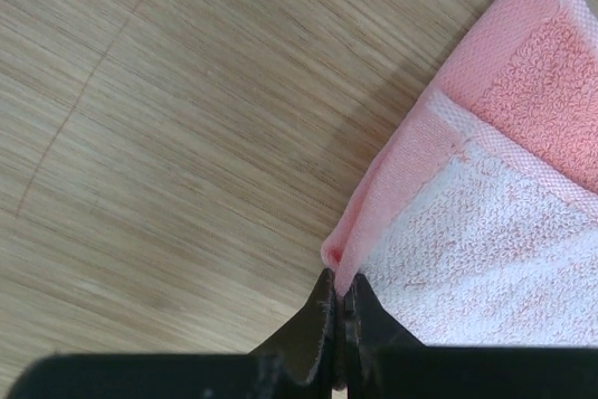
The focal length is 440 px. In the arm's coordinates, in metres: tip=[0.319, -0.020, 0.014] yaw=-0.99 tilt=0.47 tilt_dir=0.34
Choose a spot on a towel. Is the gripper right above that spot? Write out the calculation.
Towel: at (530, 210)
Where the gripper would land: (344, 282)
Gap right in the picture ≈ 0.060 m
Gap up in the picture ≈ 0.025 m
Picture right, in the arm's axes = (cos(yaw), sin(yaw)) = (cos(-0.99), sin(-0.99)) = (0.549, -0.836)
Picture up, in the arm's axes = (-sin(yaw), cos(yaw)) = (0.836, 0.549)
Move = gap right × picture right + gap up × picture up = 0.060 × (0.549, -0.836) + 0.025 × (0.836, 0.549) = (0.054, -0.036) m
Goal = tip + move = (0.319, -0.020) + (0.054, -0.036) = (0.373, -0.056) m
Distance to move = √(0.054² + (-0.036)²) = 0.065 m
Lined up (within 0.02 m)? 0.065 ≥ 0.02, so no
